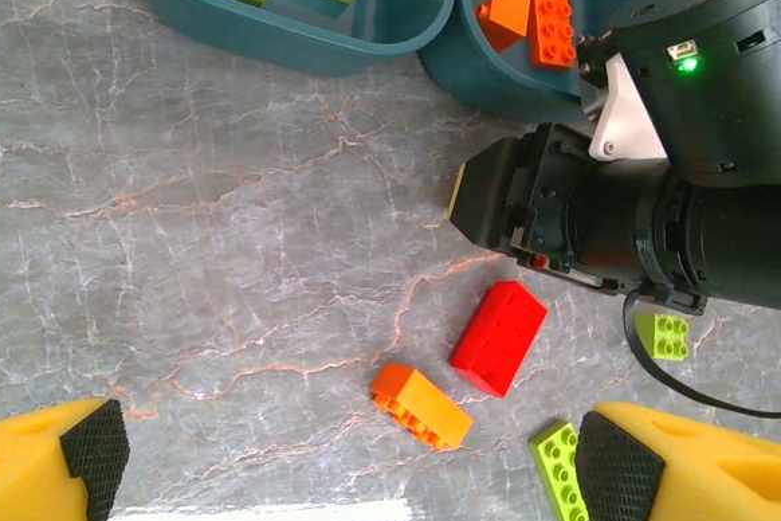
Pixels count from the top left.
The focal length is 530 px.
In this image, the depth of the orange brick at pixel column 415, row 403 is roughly 275 mm.
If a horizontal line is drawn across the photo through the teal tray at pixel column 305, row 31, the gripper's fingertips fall below it.
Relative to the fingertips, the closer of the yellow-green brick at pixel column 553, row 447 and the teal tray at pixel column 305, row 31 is the teal tray.
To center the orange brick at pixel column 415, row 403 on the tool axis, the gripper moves 33 mm right and 129 mm down.
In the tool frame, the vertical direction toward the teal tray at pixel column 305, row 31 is up.
